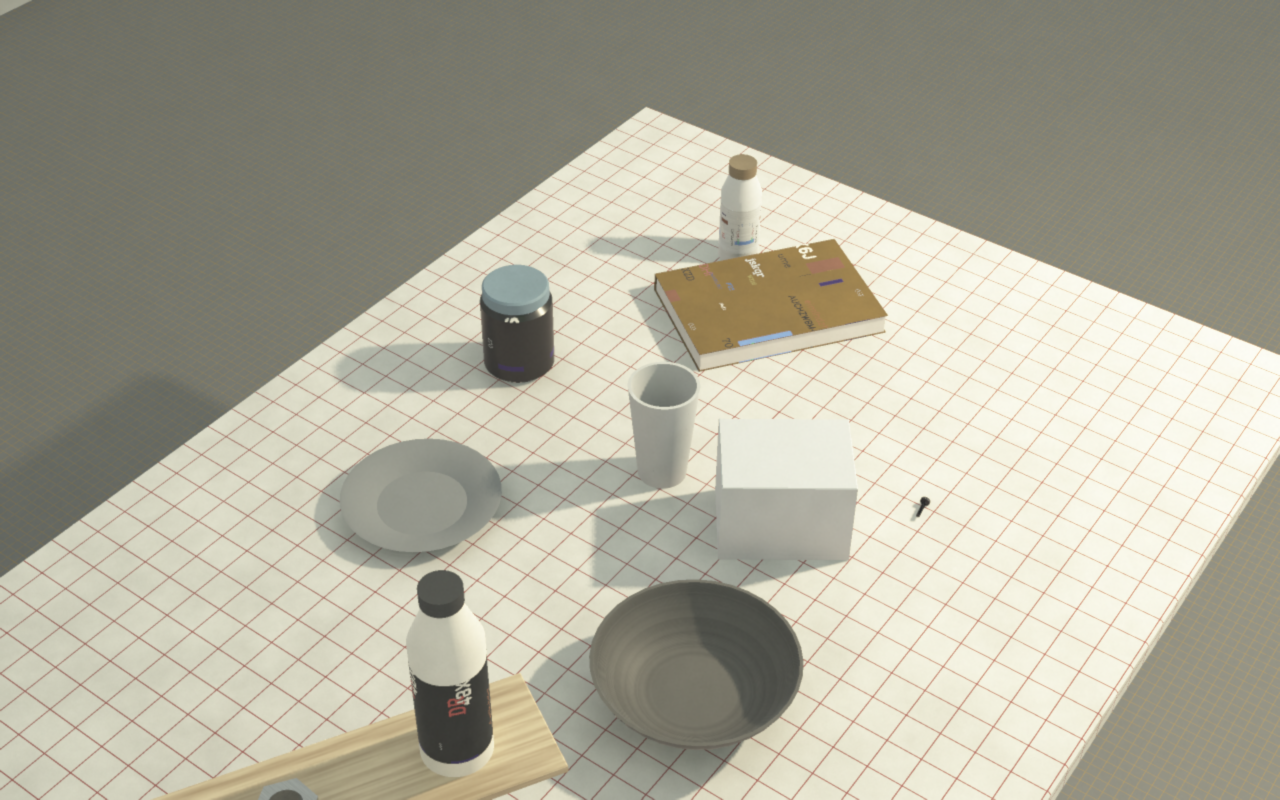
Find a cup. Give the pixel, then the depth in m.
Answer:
(663, 421), 1.519 m

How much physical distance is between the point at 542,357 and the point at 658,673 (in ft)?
1.30

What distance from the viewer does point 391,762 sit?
1.19 metres

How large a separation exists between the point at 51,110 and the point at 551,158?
3.256 ft

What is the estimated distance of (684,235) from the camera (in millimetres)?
1889

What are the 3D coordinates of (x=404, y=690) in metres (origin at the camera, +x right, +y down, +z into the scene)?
(-0.195, 0.241, 1.405)

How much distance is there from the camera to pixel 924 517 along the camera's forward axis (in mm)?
1560

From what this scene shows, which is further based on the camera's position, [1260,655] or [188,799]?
[1260,655]

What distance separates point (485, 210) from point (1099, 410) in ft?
5.26

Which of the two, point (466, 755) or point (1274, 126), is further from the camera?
point (1274, 126)

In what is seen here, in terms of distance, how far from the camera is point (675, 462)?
1563 millimetres

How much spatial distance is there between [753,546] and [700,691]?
161 millimetres

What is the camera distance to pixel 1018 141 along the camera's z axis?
3237 millimetres

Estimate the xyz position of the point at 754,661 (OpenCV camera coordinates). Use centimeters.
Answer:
(9.6, 21.9, 141.8)

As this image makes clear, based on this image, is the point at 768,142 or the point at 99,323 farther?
the point at 768,142

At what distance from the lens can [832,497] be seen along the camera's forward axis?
1.47m

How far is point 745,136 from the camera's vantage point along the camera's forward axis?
324.4cm

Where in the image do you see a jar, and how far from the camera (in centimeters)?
(517, 323), 164.0 centimeters

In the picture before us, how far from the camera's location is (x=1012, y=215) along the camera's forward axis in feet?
10.02
